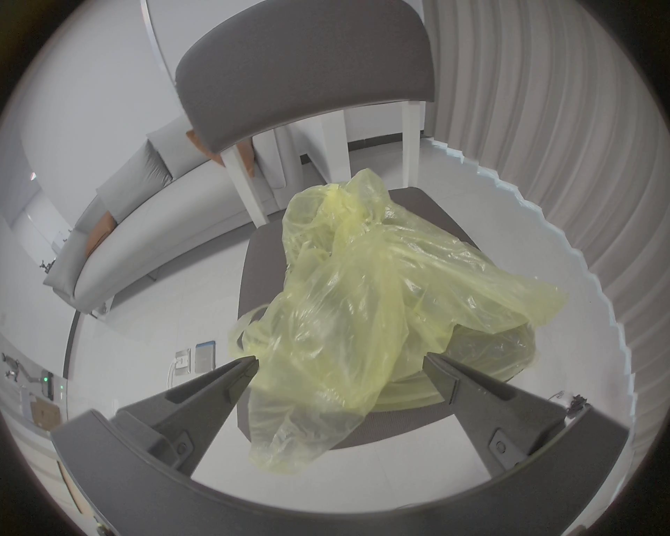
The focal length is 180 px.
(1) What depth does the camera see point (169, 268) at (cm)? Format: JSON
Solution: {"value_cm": 102.7}
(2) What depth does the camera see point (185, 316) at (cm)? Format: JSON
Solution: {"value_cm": 77.7}
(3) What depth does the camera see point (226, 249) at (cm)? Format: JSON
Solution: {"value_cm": 101.5}
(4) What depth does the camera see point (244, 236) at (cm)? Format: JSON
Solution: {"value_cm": 105.8}
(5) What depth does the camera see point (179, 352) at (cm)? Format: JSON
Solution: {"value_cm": 66.0}
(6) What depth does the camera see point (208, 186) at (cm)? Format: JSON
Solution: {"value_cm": 71.3}
